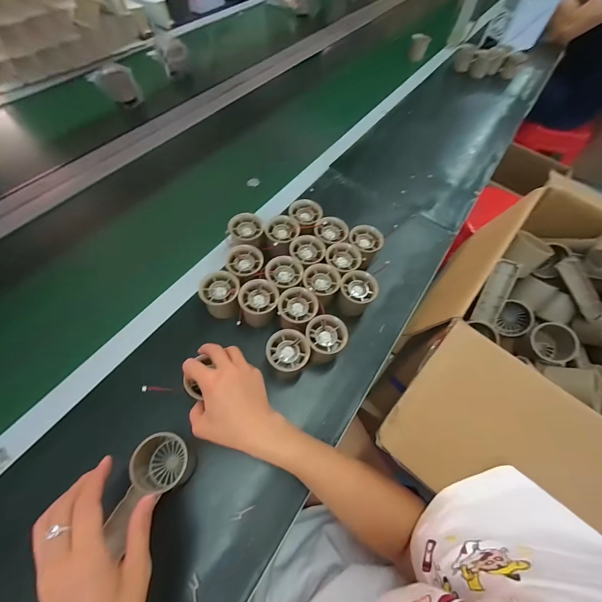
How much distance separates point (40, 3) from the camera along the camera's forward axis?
28.44 inches

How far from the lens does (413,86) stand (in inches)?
33.71

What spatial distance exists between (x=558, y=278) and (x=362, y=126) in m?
0.541

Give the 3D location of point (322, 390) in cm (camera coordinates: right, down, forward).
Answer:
(3.1, 13.0, 43.0)

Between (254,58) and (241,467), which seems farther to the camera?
(254,58)

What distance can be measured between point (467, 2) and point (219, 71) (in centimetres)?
90.9

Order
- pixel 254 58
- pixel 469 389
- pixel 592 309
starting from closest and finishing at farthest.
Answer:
pixel 469 389 → pixel 592 309 → pixel 254 58

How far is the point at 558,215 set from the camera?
1.761 feet

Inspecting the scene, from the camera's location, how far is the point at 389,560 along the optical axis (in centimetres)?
32.3

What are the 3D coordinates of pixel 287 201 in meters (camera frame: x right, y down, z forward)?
(-0.026, -0.200, 0.593)

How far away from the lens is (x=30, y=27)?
732 mm

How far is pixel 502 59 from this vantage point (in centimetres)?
91.3

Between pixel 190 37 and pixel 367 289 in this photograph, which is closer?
pixel 367 289

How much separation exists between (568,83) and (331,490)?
1840mm

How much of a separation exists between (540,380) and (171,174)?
0.713 m

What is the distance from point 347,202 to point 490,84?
816 millimetres

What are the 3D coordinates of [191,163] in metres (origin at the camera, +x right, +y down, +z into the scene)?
(-0.242, -0.304, 0.654)

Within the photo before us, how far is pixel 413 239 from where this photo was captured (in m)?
0.573

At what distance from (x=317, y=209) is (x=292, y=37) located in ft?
3.646

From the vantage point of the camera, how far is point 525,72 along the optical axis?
888 mm

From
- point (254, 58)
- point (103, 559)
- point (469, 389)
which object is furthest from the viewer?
point (254, 58)

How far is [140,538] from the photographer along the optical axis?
0.247 metres
